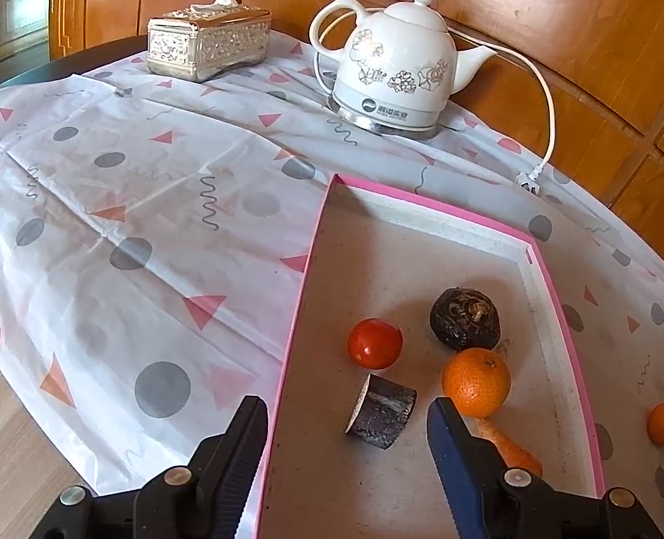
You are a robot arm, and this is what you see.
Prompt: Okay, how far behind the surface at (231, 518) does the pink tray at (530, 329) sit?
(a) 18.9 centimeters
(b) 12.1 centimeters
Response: a

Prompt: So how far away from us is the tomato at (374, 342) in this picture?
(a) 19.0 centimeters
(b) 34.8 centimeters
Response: a

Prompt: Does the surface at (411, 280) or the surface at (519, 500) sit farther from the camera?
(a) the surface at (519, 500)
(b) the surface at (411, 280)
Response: b

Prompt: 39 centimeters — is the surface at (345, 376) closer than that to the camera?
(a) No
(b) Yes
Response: b

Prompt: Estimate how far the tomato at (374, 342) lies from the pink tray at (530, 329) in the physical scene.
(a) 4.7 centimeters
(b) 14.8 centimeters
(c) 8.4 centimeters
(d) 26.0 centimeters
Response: b

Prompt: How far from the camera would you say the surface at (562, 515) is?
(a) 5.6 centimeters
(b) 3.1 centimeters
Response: a

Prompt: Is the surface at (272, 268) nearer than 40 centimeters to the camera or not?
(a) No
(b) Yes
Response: b

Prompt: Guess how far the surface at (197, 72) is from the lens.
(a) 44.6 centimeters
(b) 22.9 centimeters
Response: a

